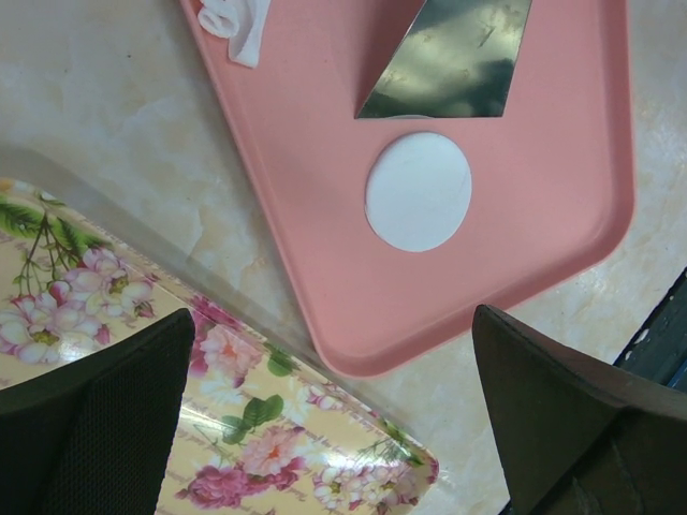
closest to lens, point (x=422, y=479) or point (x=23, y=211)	Point (x=23, y=211)
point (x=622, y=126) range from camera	28.2 cm
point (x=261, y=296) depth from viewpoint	23.6 cm
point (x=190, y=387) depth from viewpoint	23.2 cm
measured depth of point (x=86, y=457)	8.3 cm
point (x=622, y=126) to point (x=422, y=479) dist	25.3 cm
